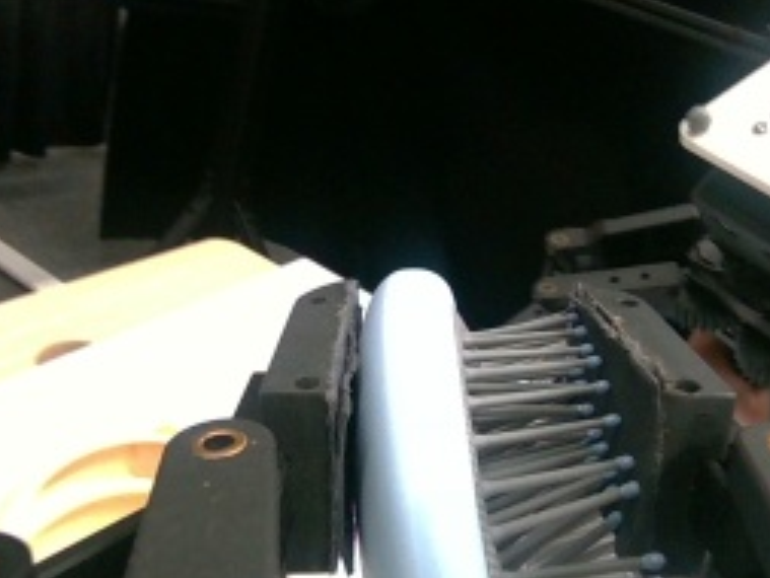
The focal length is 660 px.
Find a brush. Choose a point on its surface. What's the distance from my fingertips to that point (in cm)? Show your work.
Where the fingertips would meet: pixel (464, 339), depth ≈ 11.4 cm
Brush: pixel (494, 485), depth ≈ 8.7 cm
Ahead = object depth - fingertip depth = 8.7 - 11.4 = -2.7 cm
Right of the fingertips ≈ 0.2 cm
Down from the fingertips ≈ 1.7 cm
Total distance = √(ahead² + right² + down²) = √((-2.7)² + 0.2² + 1.7²) = 3.2 cm
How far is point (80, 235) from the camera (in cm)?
182.9
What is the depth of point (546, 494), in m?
0.086
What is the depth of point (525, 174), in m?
1.338
